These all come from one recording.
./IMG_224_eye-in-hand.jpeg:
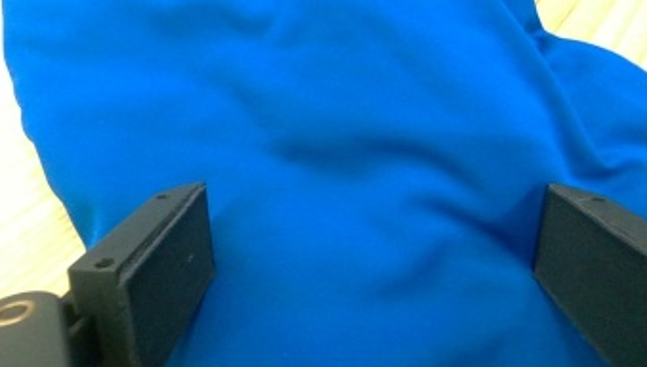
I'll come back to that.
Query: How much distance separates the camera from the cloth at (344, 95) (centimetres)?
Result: 10.7 cm.
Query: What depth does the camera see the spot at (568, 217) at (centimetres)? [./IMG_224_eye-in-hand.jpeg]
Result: 8.1 cm.
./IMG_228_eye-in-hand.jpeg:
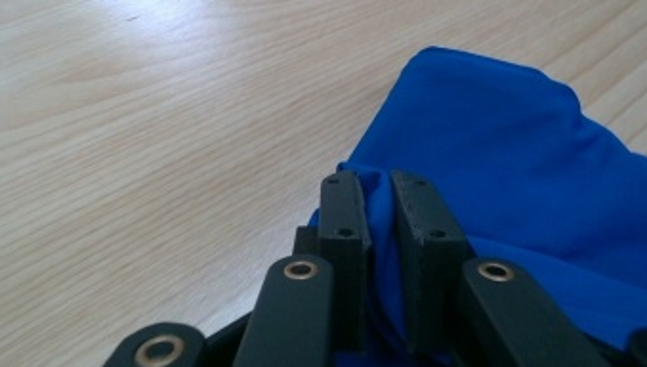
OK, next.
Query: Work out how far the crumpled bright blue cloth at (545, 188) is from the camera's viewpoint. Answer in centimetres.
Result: 10.5 cm.
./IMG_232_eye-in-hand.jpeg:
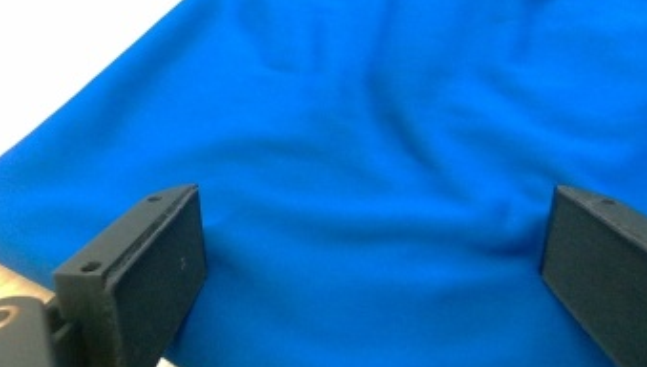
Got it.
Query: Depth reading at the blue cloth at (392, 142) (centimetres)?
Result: 10.6 cm.
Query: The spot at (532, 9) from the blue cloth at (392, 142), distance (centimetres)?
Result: 8.2 cm.
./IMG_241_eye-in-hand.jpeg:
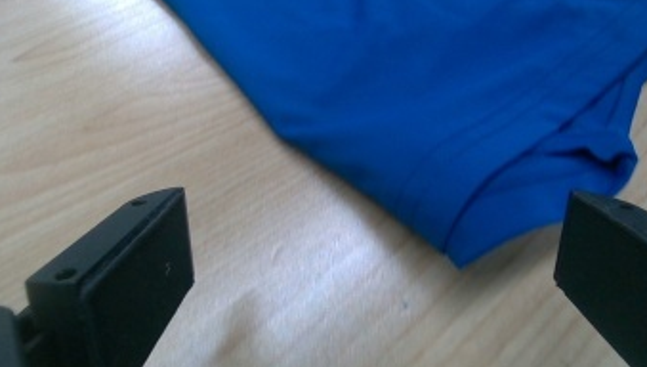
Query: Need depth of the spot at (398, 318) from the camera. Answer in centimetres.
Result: 12.6 cm.
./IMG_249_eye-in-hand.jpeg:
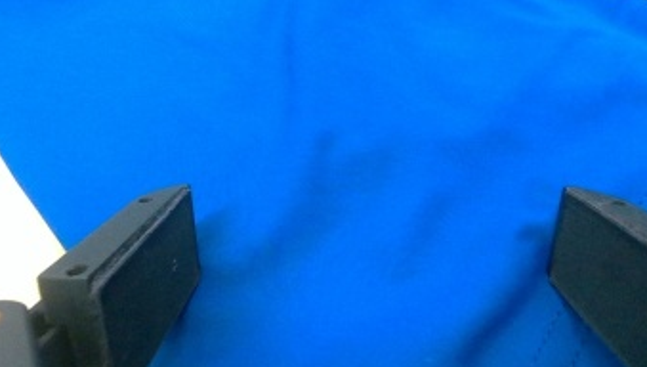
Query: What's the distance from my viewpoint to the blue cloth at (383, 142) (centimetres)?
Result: 11.2 cm.
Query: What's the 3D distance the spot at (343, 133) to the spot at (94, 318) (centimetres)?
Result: 7.3 cm.
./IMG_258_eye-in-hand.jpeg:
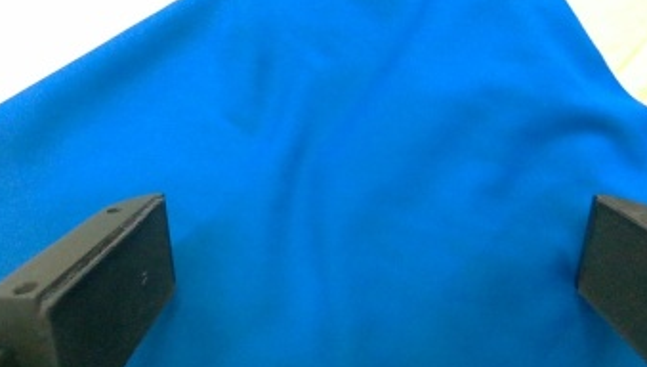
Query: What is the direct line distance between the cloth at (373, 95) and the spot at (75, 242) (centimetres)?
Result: 7.6 cm.
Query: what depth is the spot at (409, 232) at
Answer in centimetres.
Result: 9.6 cm.
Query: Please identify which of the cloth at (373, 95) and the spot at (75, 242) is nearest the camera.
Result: The spot at (75, 242).
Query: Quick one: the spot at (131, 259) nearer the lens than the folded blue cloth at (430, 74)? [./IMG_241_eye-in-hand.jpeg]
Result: Yes.
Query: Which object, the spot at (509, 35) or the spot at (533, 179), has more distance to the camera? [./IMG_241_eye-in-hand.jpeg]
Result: The spot at (509, 35).
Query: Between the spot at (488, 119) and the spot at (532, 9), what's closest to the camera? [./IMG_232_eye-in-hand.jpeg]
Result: The spot at (488, 119).
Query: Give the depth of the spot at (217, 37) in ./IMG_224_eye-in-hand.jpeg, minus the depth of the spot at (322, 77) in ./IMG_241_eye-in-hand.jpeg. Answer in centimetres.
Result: -4.9 cm.
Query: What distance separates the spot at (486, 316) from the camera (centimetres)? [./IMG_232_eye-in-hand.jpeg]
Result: 8.6 cm.
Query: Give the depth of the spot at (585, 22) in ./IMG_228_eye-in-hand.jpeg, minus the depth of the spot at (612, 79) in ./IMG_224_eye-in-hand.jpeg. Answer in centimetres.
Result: 5.0 cm.
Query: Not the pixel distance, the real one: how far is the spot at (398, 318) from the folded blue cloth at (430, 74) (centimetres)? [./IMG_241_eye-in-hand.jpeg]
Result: 9.8 cm.
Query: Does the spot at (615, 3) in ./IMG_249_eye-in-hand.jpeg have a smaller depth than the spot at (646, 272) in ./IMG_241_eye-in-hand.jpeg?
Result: No.
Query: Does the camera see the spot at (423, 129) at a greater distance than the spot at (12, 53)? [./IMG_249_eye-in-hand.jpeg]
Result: No.
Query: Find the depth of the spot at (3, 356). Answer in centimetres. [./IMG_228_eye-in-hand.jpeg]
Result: 10.4 cm.
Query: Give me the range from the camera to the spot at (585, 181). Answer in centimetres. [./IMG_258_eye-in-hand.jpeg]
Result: 9.8 cm.
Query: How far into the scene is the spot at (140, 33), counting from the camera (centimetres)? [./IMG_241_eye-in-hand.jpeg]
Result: 19.2 cm.
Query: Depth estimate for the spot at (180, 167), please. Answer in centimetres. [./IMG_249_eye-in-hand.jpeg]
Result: 11.4 cm.
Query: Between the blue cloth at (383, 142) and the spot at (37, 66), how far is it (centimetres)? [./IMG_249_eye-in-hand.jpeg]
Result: 11.0 cm.
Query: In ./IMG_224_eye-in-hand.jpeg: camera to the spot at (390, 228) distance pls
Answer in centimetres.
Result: 9.4 cm.
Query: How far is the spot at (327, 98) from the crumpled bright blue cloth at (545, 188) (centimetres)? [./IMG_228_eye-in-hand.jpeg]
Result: 7.5 cm.
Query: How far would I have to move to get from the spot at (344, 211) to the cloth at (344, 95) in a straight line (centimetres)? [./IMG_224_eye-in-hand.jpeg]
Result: 3.2 cm.
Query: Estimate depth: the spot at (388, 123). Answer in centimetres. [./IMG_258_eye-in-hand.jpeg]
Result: 10.5 cm.
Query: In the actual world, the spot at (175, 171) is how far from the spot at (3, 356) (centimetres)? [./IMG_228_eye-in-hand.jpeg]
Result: 6.2 cm.
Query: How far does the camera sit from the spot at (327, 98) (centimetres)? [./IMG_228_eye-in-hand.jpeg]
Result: 14.5 cm.
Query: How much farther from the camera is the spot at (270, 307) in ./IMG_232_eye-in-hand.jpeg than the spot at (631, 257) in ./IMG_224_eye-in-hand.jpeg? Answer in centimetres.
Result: 2.1 cm.
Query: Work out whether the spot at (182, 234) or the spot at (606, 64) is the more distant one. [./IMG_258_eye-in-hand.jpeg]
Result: The spot at (606, 64).
